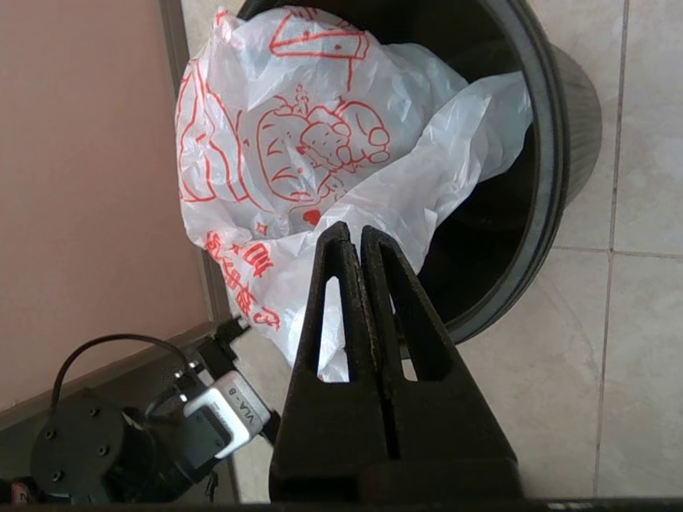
d(the spot at pixel (603, 212), the bin near (548, 177)) (inches): 9.9
3D dist the spot at pixel (106, 369) to the spot at pixel (235, 234) (inches): 19.9
camera depth of the spot at pixel (551, 162) (inches): 8.7
camera range to the bin near (548, 177) (inches): 8.9
lens-to-spot at pixel (106, 369) distance (inches): 27.5
